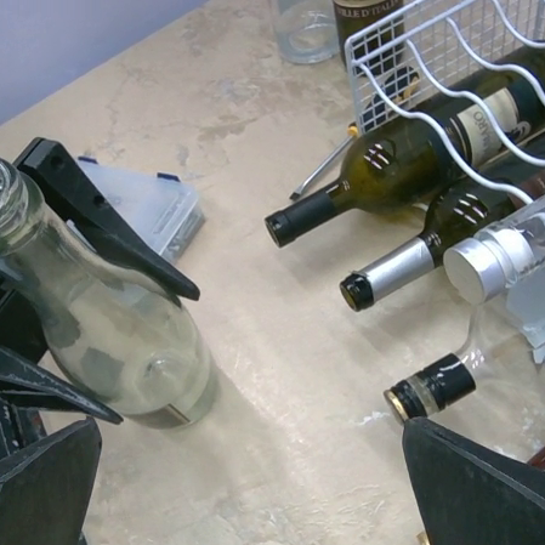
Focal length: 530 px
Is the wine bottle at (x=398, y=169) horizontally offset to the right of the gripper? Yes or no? yes
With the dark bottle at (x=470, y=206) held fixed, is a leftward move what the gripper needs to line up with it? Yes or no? no
